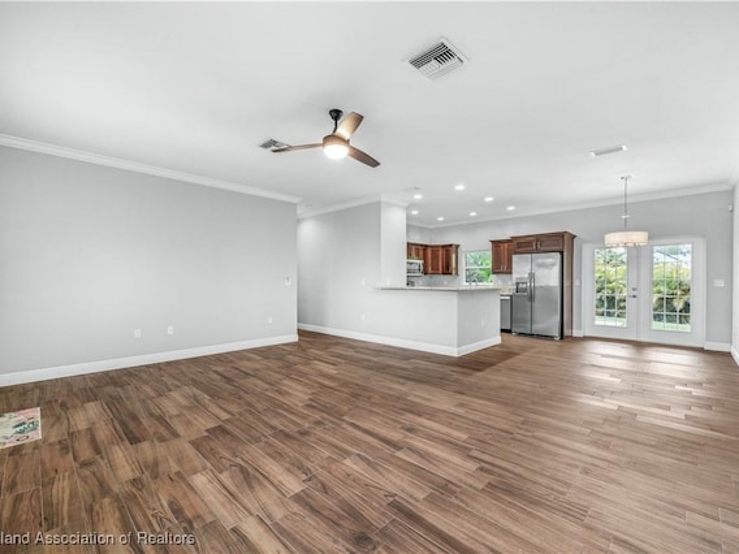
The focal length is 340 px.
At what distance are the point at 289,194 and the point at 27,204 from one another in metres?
3.57

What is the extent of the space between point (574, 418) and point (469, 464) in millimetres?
1390

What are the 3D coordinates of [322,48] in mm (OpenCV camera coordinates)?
(-333, -1608, 2369)

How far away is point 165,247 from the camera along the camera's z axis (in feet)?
16.9

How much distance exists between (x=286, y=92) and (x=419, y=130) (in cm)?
146

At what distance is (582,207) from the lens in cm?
732

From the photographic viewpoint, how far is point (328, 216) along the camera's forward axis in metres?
7.66

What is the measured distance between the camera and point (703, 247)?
599 cm

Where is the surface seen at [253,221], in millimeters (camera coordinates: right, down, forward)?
(-2119, -1009, 6156)

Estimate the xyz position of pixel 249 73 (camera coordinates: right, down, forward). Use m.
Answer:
(-0.95, -1.61, 2.67)

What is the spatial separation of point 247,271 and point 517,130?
476 centimetres

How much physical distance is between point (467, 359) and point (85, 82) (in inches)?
212

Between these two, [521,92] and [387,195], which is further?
[387,195]

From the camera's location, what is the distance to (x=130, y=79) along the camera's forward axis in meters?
2.76

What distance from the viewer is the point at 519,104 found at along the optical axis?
121 inches

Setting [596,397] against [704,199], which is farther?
[704,199]

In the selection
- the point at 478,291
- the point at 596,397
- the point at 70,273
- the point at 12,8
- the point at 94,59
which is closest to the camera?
the point at 12,8

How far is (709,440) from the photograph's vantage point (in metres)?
2.58

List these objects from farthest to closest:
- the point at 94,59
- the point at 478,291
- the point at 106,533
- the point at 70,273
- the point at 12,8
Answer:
1. the point at 478,291
2. the point at 70,273
3. the point at 94,59
4. the point at 12,8
5. the point at 106,533

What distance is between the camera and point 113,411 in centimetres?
322

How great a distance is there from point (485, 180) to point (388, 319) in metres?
3.02

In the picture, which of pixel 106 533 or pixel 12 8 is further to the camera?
pixel 12 8

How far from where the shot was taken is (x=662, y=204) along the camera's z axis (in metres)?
6.39
